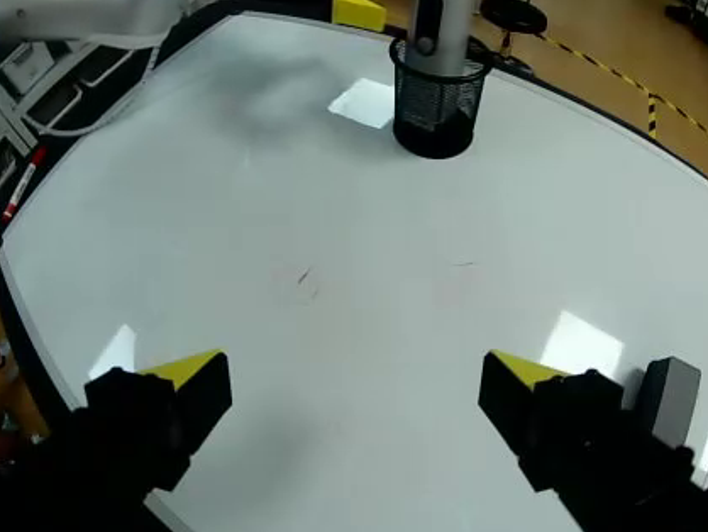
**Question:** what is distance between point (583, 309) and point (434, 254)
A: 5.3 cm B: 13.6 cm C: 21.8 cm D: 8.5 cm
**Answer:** B

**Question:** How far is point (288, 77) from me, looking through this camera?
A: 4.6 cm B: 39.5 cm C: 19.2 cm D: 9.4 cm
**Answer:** B

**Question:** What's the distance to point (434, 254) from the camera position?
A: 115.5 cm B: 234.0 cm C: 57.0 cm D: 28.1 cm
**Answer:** D

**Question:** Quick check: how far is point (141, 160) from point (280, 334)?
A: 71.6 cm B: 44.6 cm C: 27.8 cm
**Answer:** C

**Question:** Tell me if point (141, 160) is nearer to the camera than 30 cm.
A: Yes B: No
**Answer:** B

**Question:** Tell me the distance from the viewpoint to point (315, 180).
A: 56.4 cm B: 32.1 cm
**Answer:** B

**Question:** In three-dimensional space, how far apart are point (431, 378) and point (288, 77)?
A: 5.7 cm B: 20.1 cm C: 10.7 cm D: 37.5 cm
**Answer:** D

